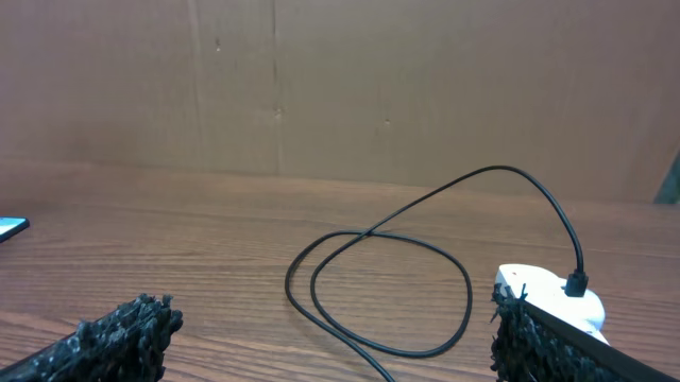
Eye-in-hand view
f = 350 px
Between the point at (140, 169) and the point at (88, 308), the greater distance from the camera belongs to the point at (140, 169).
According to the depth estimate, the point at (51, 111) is 66.8cm from the camera.
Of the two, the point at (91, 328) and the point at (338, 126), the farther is the point at (338, 126).
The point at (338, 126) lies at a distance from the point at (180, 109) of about 29.4cm.
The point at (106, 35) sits 59.4cm from the camera.
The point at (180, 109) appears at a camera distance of 63.0cm.
